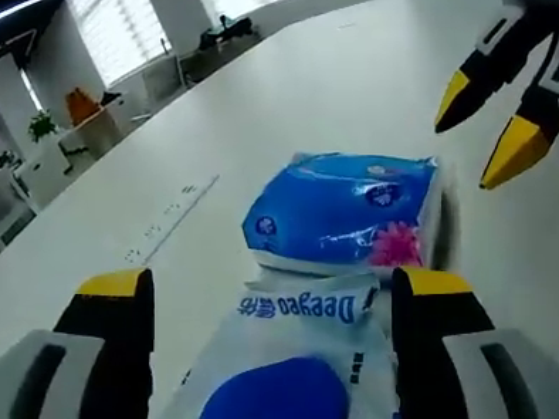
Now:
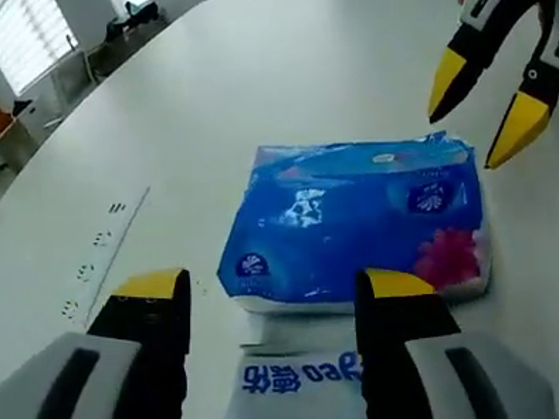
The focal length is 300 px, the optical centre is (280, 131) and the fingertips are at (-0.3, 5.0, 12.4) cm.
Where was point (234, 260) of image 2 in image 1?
[255, 220]
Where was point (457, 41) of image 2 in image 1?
[467, 65]
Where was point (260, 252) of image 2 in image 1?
[273, 217]
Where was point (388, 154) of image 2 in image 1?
[381, 166]
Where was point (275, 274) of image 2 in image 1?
[281, 236]
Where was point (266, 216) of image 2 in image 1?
[280, 195]
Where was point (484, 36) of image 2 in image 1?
[491, 60]
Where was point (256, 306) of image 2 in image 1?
[266, 260]
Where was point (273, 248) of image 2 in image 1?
[281, 217]
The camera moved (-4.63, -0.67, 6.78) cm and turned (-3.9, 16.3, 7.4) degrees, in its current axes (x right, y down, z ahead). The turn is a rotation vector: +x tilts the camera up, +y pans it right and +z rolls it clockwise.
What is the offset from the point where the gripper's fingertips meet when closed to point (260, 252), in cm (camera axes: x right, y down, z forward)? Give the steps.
Same point in image 1: (273, 217)
Lens distortion: small
With the camera's turn undone = (273, 217) rotated by (3.9, -16.3, -7.4) degrees = (196, 204)
Shift in x = 196 - 260 = -64 px
Pixels from centre = 196 - 280 = -84 px
Depth = (focal length * move right - pixels from centre * move ahead) / shift = (300 * (-4.63) - (-84) * 6.78) / (-64) = (-1389 - (-569.52)) / (-64) = -819.48 / (-64) = 12.8 cm
Right of the camera: about -0.9 cm
Down from the camera: about 5.4 cm
From the fingertips = (right, down, depth) - fingertips = (-0.9, 5.4, 12.8) - (-0.3, 5.0, 12.4) = (-0.6, 0.4, 0.4) cm
Between the fingers? yes
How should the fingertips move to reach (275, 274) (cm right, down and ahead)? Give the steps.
Same point in image 1: (281, 236)
Lens distortion: noticeable, but triangulation still works here
With the camera's turn undone = (281, 236) rotated by (3.9, -16.3, -7.4) degrees = (207, 221)
Shift in x = 207 - 275 = -68 px
Pixels from centre = 207 - 280 = -73 px
Depth = (focal length * move right - pixels from centre * move ahead) / shift = (300 * (-4.63) - (-73) * 6.78) / (-68) = (-1389 - (-494.94)) / (-68) = -894.06 / (-68) = 13.1 cm
Right of the camera: about -0.2 cm
Down from the camera: about 6.7 cm
From the fingertips = (right, down, depth) - fingertips = (-0.2, 6.7, 13.1) - (-0.3, 5.0, 12.4) = (0.1, 1.7, 0.7) cm
Between the fingers? maybe
